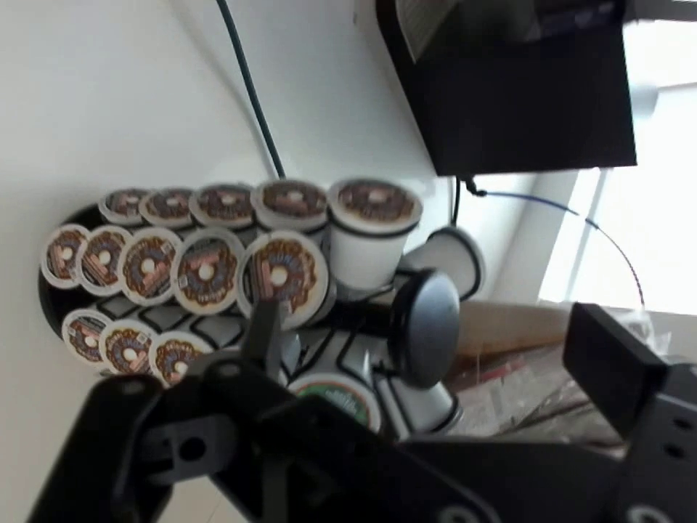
Operator: Would you say the spot at pixel (539,232) sits under 92 centimeters away from the camera?
Robot: no
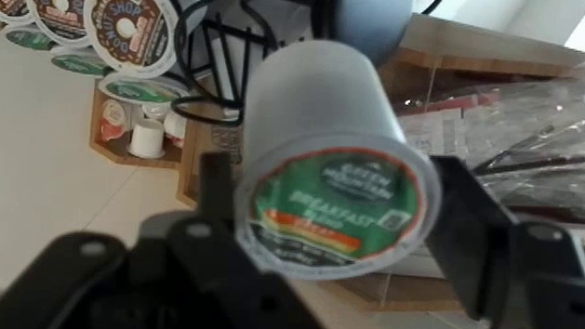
Operator: Would you say the spot at pixel (418,320) sits under 22 centimeters away from the camera?
Robot: no
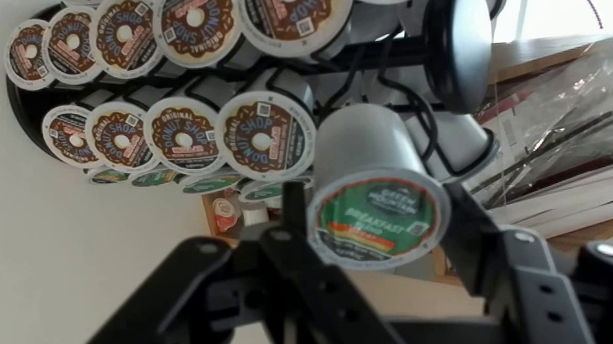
Operator: Would you say the spot at pixel (184,274) sits under 4.6 centimeters away from the camera?
Robot: no
